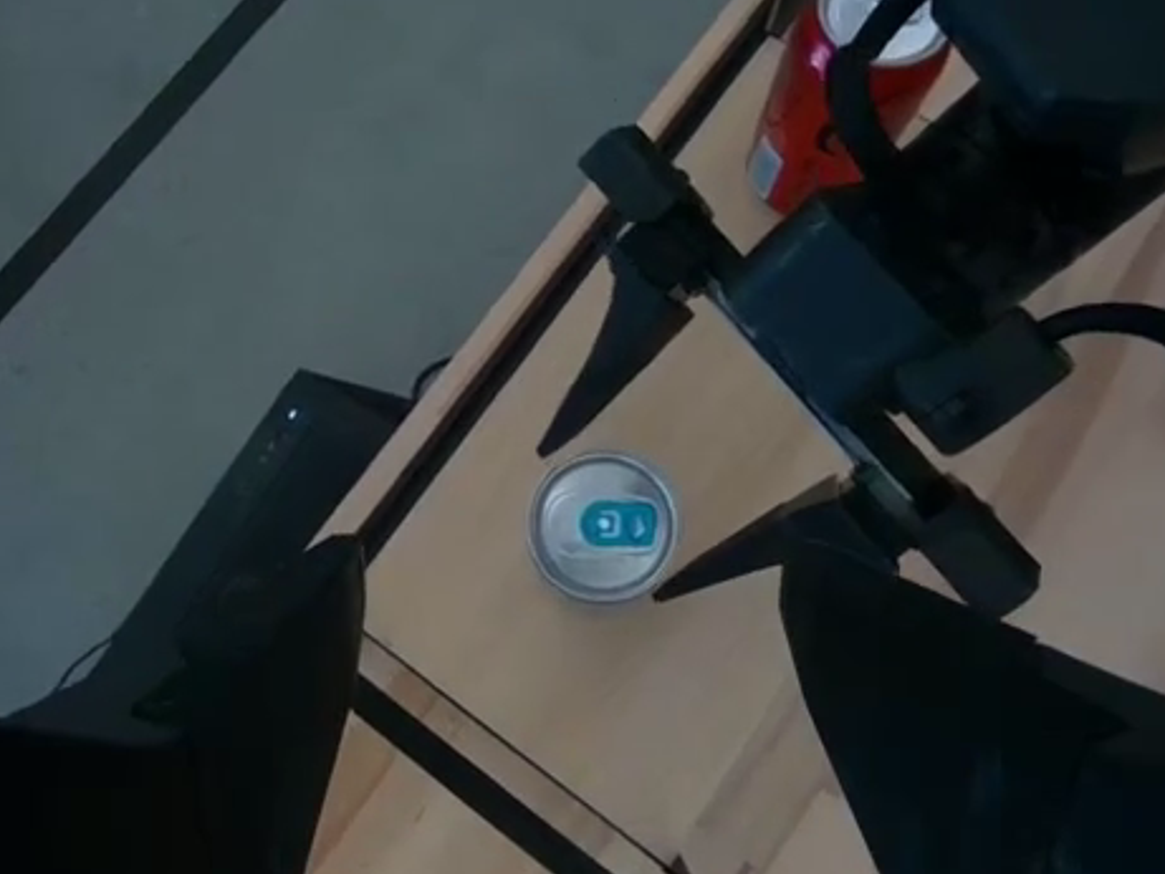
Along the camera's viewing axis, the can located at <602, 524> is 0.275 metres out.
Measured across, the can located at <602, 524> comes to 0.050 metres.
